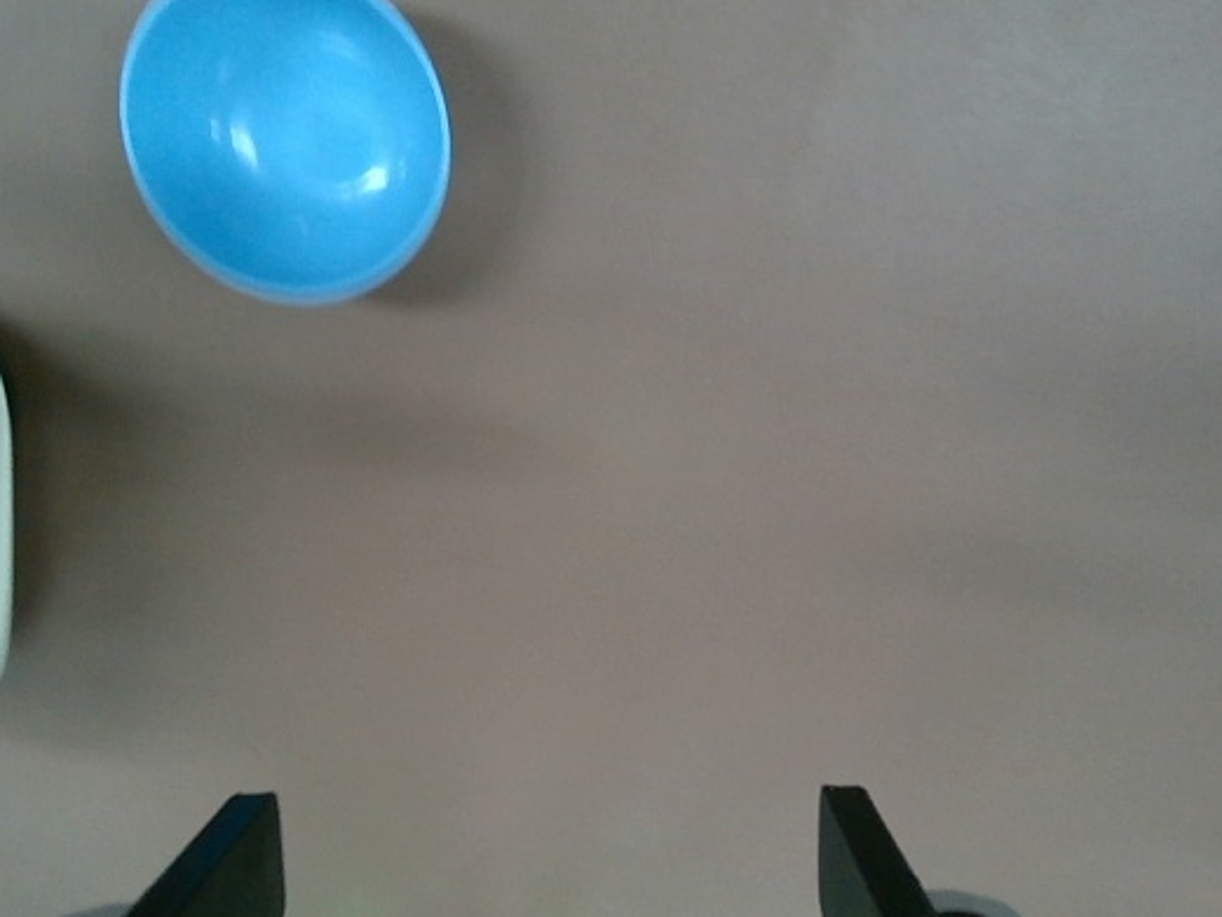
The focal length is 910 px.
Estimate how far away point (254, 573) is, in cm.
50.5
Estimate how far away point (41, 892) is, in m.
0.589
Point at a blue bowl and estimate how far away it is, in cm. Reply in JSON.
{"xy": [284, 118], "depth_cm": 41.3}
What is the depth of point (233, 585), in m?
0.508
